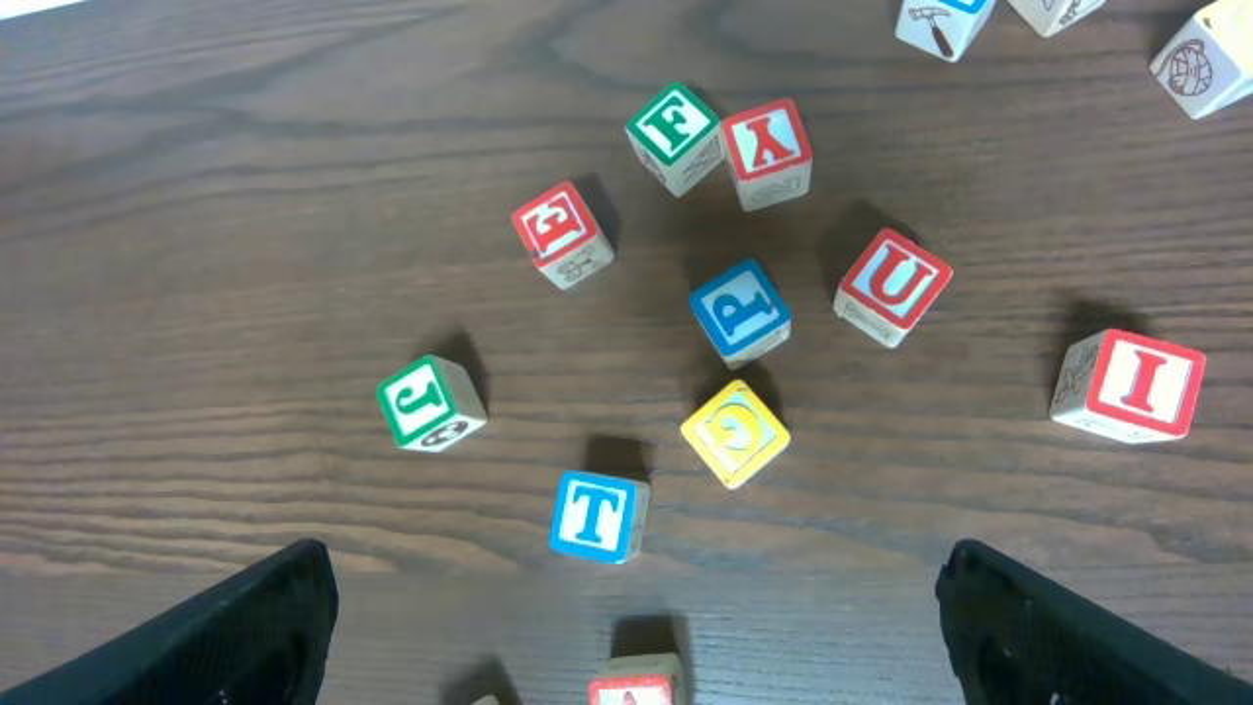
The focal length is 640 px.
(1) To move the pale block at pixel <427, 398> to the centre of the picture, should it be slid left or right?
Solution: right
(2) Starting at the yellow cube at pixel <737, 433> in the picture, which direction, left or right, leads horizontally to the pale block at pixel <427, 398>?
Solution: left
